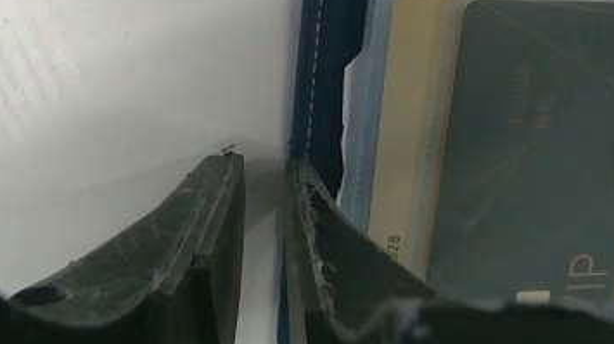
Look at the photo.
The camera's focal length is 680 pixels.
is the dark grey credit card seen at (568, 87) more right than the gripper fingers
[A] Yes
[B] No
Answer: A
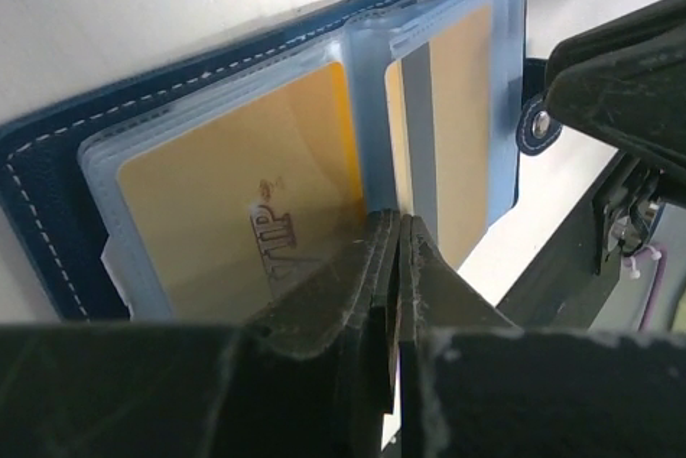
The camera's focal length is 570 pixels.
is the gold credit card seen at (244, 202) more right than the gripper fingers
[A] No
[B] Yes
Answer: A
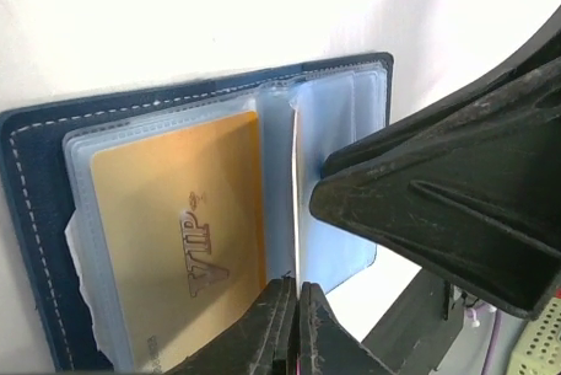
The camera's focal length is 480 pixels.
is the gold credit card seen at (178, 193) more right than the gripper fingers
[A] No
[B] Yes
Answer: A
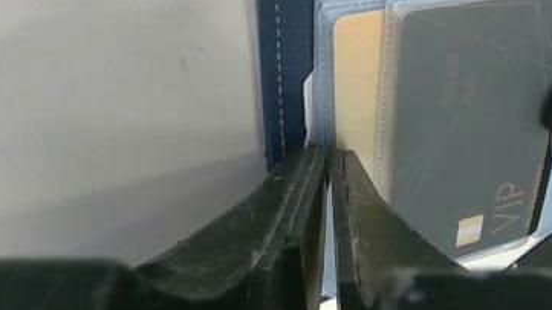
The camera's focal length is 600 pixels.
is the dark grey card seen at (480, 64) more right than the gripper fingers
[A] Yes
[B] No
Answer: A
